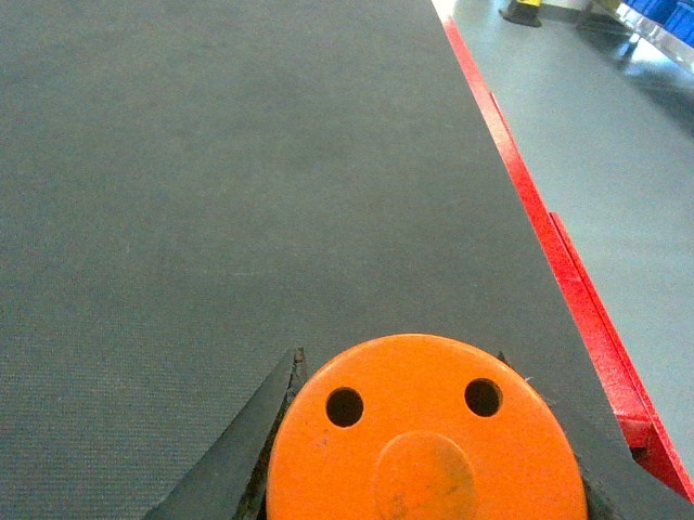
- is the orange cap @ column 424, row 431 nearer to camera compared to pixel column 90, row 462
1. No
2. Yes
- 2
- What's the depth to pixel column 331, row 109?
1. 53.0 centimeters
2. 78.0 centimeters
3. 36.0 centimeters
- 1
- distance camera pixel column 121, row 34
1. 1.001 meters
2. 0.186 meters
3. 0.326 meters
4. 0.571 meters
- 4
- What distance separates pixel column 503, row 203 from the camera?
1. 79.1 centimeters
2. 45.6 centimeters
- 2
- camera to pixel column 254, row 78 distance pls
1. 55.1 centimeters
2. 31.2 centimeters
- 1
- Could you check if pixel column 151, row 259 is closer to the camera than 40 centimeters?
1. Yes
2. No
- 1
